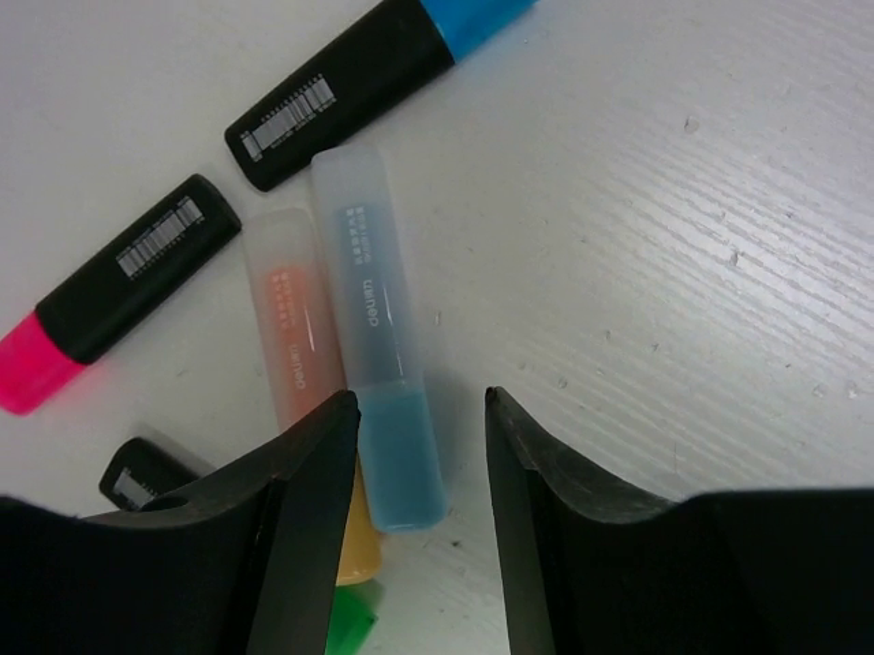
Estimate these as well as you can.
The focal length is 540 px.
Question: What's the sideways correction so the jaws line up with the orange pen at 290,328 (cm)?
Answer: 4.1 cm left

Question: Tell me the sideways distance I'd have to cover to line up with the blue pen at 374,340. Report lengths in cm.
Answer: 1.4 cm left

